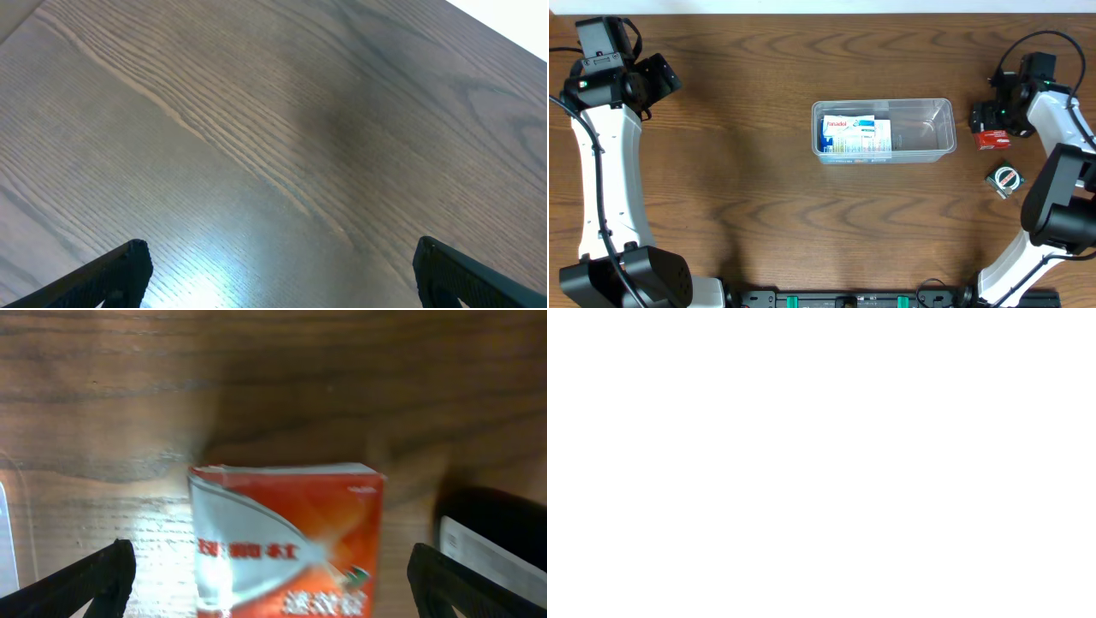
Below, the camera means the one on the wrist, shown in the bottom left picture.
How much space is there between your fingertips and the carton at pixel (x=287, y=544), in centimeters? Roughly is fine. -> 1 cm
